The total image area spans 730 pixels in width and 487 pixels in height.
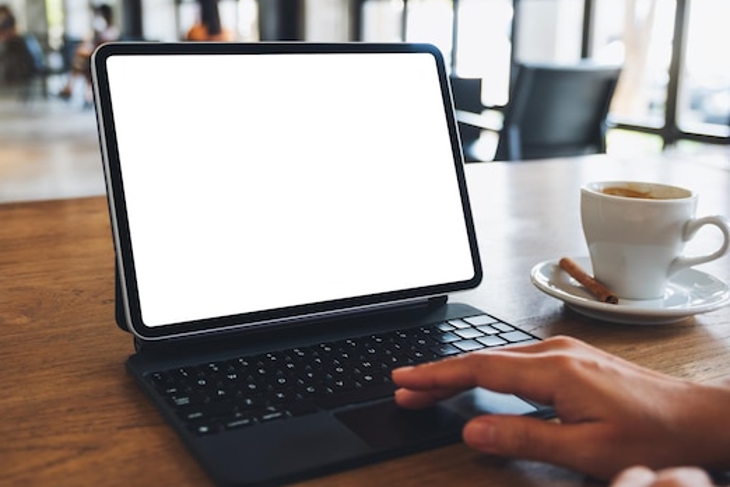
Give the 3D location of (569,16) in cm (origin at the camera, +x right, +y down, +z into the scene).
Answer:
(92, -102, 372)

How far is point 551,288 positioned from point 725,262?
28 centimetres

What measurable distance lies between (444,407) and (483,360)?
0.16 ft

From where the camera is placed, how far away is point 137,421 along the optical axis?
0.47 meters

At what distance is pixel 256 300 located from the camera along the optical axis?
577mm

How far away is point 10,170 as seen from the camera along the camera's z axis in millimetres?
4432

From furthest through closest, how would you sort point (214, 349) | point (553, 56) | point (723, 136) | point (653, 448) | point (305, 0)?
point (305, 0) → point (553, 56) → point (723, 136) → point (214, 349) → point (653, 448)

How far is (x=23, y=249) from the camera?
87cm

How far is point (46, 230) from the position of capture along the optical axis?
959mm

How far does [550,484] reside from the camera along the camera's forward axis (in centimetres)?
42

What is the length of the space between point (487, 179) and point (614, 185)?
57cm

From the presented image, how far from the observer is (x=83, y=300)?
2.32 feet

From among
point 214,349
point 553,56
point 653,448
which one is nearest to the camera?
point 653,448

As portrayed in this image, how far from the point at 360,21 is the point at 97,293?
4762mm

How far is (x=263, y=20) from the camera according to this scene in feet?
18.8

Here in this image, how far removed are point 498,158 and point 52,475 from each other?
2031 mm

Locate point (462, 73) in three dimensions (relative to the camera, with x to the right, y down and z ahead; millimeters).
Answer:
(521, -910, 4425)

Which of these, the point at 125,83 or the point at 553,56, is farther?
the point at 553,56

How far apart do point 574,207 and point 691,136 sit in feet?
7.67

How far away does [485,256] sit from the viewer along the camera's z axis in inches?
34.0

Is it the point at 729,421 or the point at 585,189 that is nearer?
the point at 729,421

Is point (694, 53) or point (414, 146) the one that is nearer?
point (414, 146)

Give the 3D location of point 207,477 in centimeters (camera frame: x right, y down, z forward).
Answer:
(-8, 12, 41)
